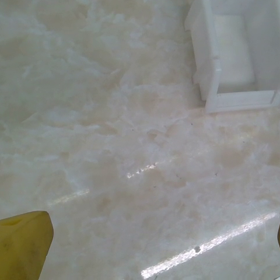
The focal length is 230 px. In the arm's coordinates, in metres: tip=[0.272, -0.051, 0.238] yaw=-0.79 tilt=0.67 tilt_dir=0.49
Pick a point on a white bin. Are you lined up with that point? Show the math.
White bin: pixel (246, 100)
Going straight down, the gripper lands at: (128, 196)
Gap right in the image: about 0.160 m
Gap up in the image: about 0.134 m
Image right, in the arm's axes = (cos(yaw), sin(yaw)) = (cos(-0.79), sin(-0.79)) = (0.704, -0.710)
Image up, in the arm's axes = (-sin(yaw), cos(yaw)) = (0.710, 0.704)
Move = gap right * image right + gap up * image up = 0.160 * (0.704, -0.710) + 0.134 * (0.710, 0.704) = (0.208, -0.019) m
Goal = tip + move = (0.272, -0.051) + (0.208, -0.019) = (0.480, -0.070) m
Length of the move = sqrt(0.208^2 + (-0.019)^2) = 0.209 m
Lined up (within 0.02 m)? 0.209 >= 0.02, so no
